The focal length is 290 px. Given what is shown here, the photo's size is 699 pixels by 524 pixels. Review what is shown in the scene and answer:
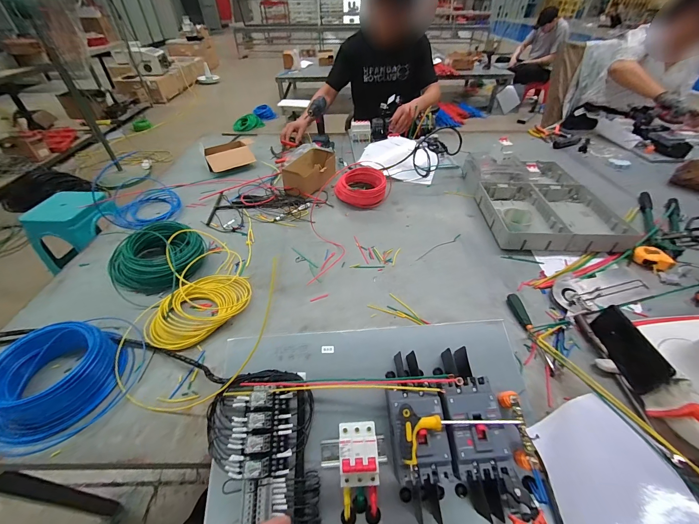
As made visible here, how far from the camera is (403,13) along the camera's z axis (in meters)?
1.361

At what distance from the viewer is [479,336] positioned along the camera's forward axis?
536 millimetres

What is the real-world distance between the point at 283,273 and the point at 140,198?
0.662 meters

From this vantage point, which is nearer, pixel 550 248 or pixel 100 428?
pixel 100 428

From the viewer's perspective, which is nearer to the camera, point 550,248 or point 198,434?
point 198,434

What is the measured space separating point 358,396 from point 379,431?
62 millimetres

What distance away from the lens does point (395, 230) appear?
35.77 inches

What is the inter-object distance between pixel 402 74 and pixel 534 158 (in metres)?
0.774

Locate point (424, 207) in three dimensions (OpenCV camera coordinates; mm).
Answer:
(248, -180, 975)

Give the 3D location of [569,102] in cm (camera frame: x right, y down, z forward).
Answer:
(135.2, -98.4, 180.9)

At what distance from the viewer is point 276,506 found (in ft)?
1.322

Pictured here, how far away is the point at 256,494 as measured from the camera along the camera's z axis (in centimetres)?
39.9

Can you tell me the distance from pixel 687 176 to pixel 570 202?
1.682 ft

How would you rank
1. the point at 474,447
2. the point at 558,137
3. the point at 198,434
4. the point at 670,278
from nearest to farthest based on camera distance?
the point at 474,447 < the point at 198,434 < the point at 670,278 < the point at 558,137

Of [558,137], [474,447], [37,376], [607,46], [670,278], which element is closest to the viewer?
[474,447]

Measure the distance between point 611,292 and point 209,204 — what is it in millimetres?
1178

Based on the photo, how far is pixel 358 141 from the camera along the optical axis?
1407 millimetres

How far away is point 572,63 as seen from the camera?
1732 mm

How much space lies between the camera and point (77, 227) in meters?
1.328

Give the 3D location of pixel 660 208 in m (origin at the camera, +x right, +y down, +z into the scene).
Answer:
(1.047, -0.181, 0.989)

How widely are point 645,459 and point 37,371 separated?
3.476ft

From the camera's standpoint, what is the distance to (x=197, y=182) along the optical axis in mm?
1160

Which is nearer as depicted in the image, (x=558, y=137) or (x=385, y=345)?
(x=385, y=345)
